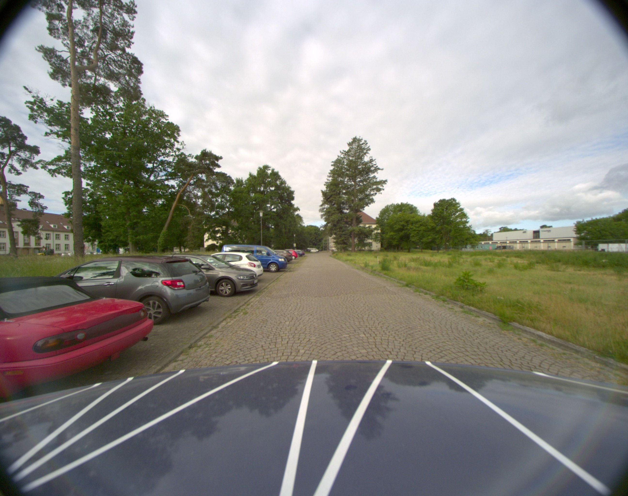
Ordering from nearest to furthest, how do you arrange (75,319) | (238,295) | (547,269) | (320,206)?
(75,319)
(238,295)
(547,269)
(320,206)

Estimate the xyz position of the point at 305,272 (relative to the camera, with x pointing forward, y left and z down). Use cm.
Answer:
(1548, 71, 157)

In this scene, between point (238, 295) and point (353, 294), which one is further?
point (353, 294)

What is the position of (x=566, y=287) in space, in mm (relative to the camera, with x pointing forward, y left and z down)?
(8599, -9786, 1458)

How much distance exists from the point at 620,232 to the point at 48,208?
160 meters

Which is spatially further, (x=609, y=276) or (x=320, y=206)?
(x=320, y=206)

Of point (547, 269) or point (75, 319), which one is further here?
point (547, 269)

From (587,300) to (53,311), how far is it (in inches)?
476

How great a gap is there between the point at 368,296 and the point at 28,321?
7649 millimetres

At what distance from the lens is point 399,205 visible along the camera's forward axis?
77110 millimetres

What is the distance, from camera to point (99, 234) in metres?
53.1

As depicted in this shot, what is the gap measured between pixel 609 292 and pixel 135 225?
48676mm

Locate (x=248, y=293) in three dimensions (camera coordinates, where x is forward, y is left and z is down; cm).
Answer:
(777, 233, 152)

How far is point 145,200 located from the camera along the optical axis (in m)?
37.5

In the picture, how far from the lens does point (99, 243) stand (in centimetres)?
5410

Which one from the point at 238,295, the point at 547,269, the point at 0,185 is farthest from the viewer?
the point at 0,185

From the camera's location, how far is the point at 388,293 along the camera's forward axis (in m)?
8.41

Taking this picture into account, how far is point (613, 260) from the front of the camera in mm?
12426

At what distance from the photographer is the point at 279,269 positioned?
15865mm

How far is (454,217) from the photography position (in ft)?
140

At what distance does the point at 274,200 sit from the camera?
61.7m

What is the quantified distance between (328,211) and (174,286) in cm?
5189

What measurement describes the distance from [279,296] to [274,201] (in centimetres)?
5735
